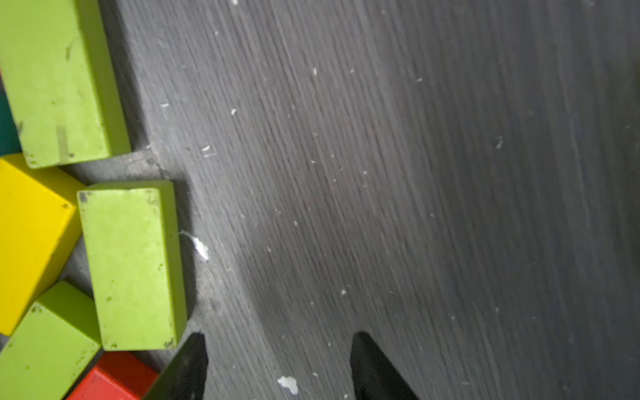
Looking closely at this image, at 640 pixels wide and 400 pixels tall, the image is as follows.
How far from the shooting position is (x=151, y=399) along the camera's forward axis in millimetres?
65

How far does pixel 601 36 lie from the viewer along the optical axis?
111mm

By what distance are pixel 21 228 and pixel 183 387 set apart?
80 millimetres

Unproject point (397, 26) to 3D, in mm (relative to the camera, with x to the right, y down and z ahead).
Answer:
(27, -57, 102)

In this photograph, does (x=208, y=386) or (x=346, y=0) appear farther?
(x=208, y=386)

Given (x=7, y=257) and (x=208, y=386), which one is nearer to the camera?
(x=7, y=257)

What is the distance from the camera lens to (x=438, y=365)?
0.14m

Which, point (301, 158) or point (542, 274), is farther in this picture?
point (542, 274)

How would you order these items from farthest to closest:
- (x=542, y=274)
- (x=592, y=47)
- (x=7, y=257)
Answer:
1. (x=542, y=274)
2. (x=592, y=47)
3. (x=7, y=257)

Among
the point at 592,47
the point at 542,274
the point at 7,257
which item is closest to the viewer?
the point at 7,257

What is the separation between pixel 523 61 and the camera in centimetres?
11.0

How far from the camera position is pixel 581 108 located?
11.7 cm

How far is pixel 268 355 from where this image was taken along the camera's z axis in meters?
0.13

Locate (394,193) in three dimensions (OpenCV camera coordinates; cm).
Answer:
(2.8, -0.3, 11.7)

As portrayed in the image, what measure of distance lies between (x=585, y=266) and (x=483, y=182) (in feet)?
0.18

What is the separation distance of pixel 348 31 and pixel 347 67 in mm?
11

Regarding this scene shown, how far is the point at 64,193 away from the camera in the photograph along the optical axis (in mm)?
91

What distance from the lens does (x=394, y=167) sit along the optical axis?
0.375 ft

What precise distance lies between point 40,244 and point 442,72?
155mm

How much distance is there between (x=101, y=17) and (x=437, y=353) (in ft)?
0.59

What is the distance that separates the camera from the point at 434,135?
0.11 m

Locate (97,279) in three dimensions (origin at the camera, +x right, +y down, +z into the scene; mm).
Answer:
(-80, 27, 97)

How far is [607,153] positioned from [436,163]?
64mm
